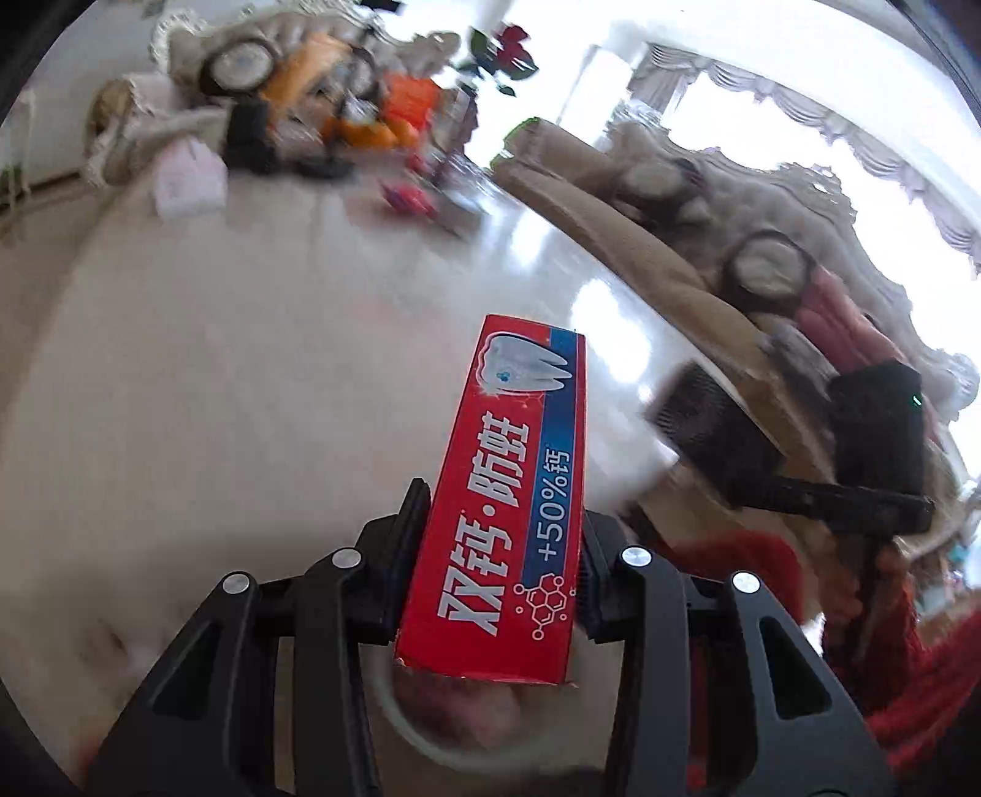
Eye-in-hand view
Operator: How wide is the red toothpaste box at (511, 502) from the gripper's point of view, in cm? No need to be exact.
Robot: Around 3 centimetres, I'd say.
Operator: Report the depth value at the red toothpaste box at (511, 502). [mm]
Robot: That's 78 millimetres.
